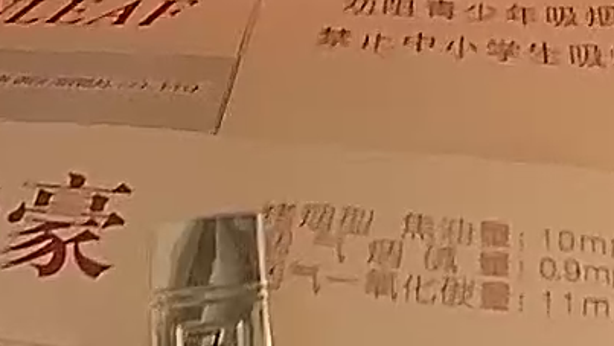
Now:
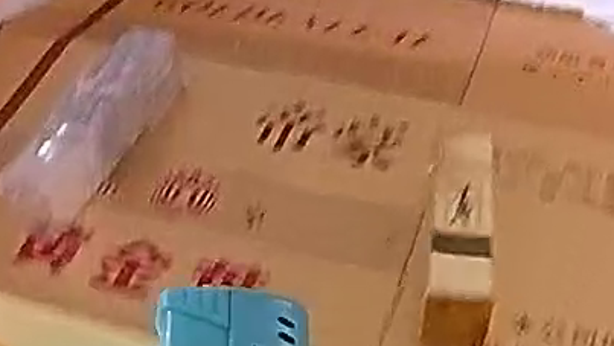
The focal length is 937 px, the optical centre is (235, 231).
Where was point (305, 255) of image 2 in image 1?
out of view
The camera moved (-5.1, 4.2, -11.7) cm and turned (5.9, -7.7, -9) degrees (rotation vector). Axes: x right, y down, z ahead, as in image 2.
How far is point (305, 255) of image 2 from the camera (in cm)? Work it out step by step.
Same point in image 1: out of view, so can't triangulate
Estimated depth ≈ 26.4 cm
